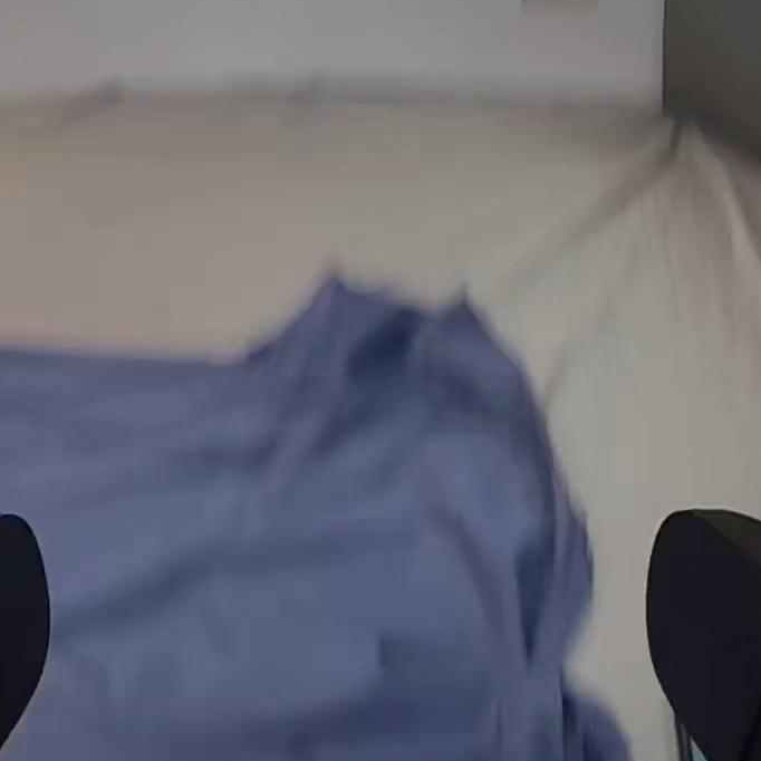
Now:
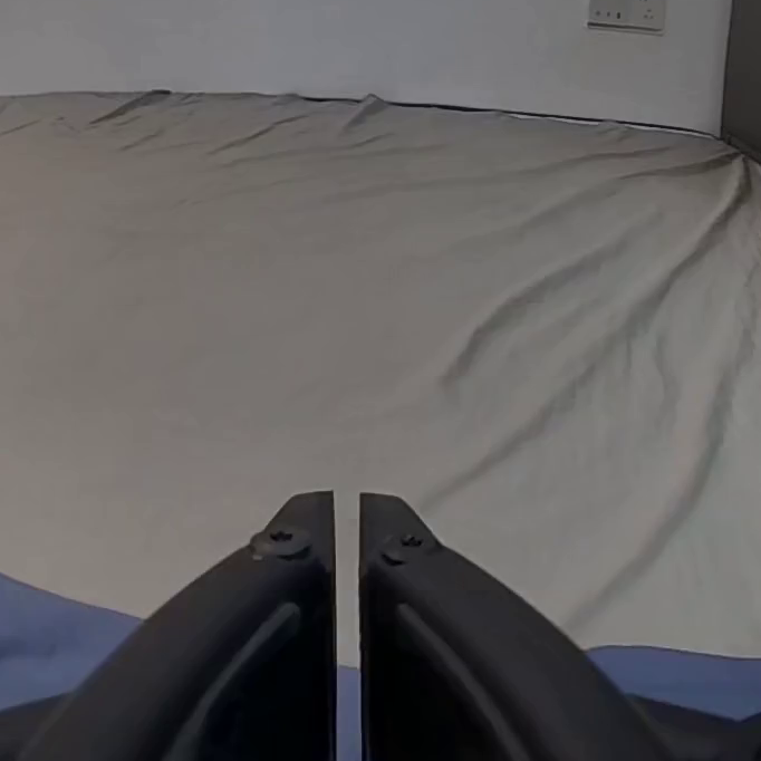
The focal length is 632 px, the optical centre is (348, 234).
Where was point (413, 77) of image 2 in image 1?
[352, 59]
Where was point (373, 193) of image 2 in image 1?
[283, 181]
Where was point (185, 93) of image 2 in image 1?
[138, 88]
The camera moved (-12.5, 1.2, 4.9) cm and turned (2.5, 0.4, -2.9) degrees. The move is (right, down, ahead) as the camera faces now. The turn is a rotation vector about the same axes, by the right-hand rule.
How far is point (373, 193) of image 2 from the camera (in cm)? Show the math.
Same point in image 1: (283, 181)
Lens distortion: small
With the camera's turn undone = (283, 181) rotated by (-2.5, -0.4, 2.9) degrees = (281, 205)
Shift in x = 281 - 373 = -92 px
Pixels from centre = 281 - 348 = -67 px
Depth = (focal length · move right - pixels from centre · move ahead) / shift = (632 · (-12.5) - (-67) · 4.9) / (-92) = (-7900 - (-328.3)) / (-92) = -7571.7 / (-92) = 82.3 cm
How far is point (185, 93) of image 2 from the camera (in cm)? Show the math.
Same point in image 1: (138, 88)
Lens distortion: too large to triangulate
Depth by eye ≈ 143.0 cm
